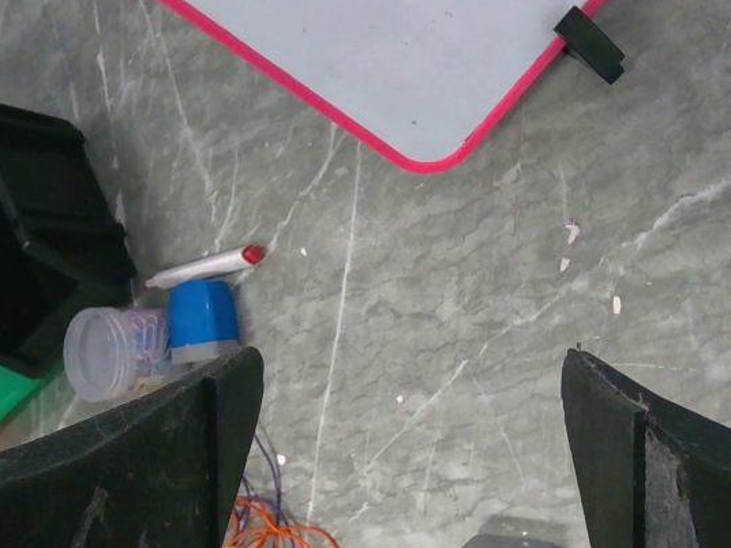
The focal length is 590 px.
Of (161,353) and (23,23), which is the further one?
(23,23)

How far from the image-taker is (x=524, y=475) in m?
0.289

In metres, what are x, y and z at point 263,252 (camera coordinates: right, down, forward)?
(-0.064, -0.013, 0.388)

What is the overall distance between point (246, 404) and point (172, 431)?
37 millimetres

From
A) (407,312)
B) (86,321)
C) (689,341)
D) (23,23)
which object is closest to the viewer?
(689,341)

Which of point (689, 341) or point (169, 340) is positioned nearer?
point (689, 341)

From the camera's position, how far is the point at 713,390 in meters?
0.242

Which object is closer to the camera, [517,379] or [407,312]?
[517,379]

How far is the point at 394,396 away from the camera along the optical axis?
332 millimetres

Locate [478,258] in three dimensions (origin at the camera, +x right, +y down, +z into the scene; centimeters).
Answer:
(5.9, -0.8, 30.7)

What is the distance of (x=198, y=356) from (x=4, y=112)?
0.227 metres

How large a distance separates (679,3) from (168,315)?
1.129ft

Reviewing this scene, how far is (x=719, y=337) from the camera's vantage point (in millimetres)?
242

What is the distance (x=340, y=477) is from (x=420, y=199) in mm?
170

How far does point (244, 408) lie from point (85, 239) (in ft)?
1.111

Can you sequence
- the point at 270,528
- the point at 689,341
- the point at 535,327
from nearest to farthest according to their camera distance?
the point at 689,341
the point at 535,327
the point at 270,528

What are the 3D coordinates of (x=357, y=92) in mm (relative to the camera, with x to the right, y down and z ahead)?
(-3, -80, 265)

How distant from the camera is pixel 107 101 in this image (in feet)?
1.577

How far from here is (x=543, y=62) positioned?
0.263m

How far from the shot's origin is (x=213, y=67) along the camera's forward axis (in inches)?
16.44

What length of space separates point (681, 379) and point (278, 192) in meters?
0.255

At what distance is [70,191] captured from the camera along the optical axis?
1.471ft

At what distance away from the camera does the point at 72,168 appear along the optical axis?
0.467m
